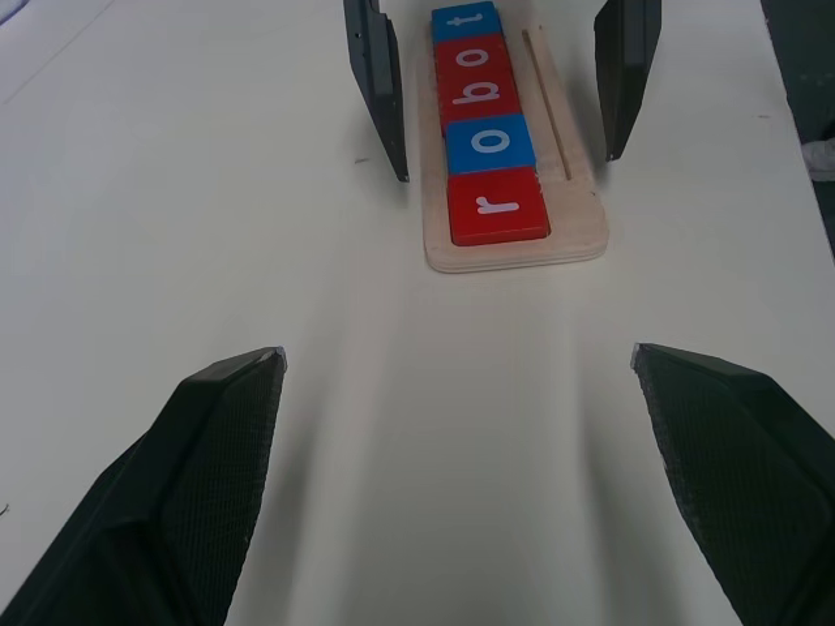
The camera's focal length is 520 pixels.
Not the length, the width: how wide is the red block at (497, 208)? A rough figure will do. 34 millimetres.
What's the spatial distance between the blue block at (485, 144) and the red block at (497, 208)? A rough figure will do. 33 millimetres.
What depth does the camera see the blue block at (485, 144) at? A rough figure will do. 201 millimetres.
